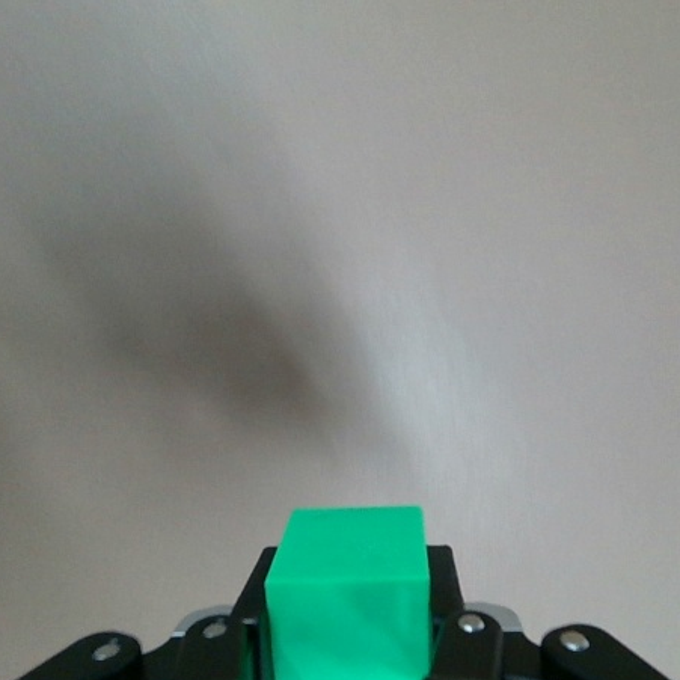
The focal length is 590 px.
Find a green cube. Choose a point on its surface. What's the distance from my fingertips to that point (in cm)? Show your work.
Where the fingertips would meet: at (357, 576), depth: about 16.4 cm
Green cube: at (353, 627), depth: about 12.1 cm
Forward = object depth - fingertip depth = 12.1 - 16.4 = -4.3 cm
Right of the fingertips: about 0.2 cm
Down from the fingertips: about -0.5 cm
Distance = sqrt(forward^2 + right^2 + down^2) = sqrt((-4.3)^2 + 0.2^2 + (-0.5)^2) = 4.3 cm
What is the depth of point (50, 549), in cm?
26.1
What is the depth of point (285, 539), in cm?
13.8
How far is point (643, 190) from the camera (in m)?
0.27
